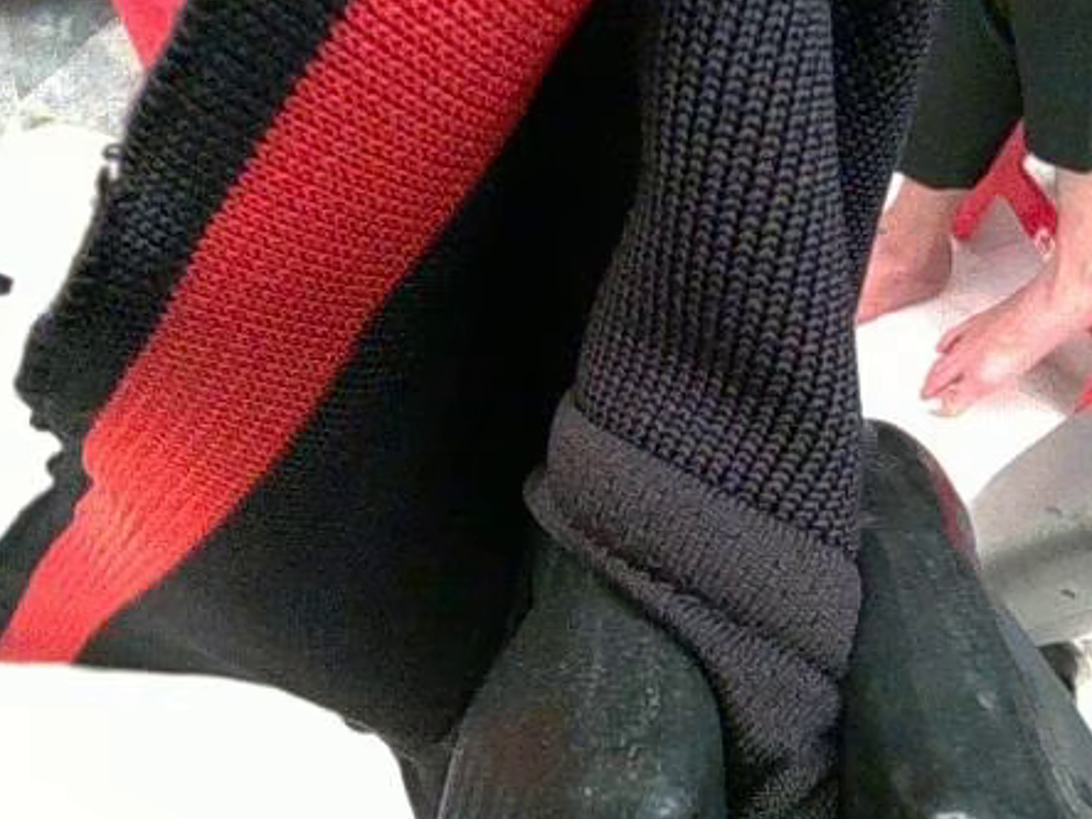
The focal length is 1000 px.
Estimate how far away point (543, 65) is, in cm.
6.2
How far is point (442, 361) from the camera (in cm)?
7.4
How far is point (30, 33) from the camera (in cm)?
107.6
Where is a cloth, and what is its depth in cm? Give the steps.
Location: (361, 294)
Edge pixels: (26, 361), (861, 433)
Apparent size = sqrt((861 - 26)^2 + (433 - 361)^2) = 838 px
Physical size ≈ 5.6 cm
Distance from the camera = focal length * physical size / apparent size = 1000 * 5.6 / 838 = 6.7 cm
